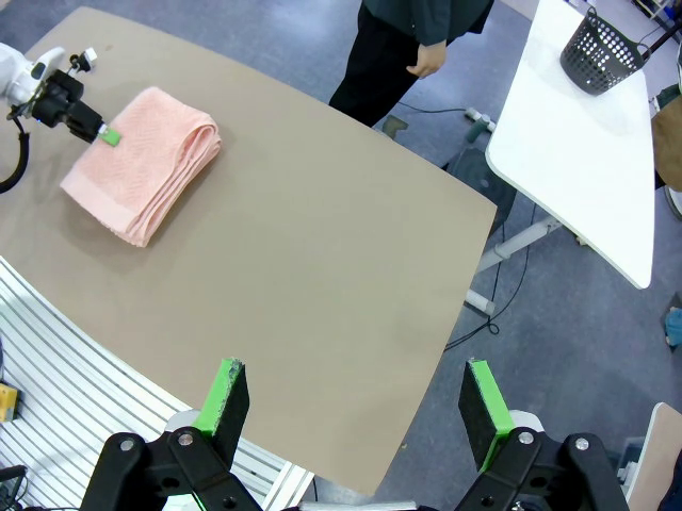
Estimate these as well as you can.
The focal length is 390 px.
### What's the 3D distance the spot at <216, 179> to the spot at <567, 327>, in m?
1.73 metres.

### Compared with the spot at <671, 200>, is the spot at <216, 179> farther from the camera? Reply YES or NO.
NO.

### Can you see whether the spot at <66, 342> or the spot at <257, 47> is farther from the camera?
The spot at <257, 47>.

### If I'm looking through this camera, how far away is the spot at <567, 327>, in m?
1.65 metres.

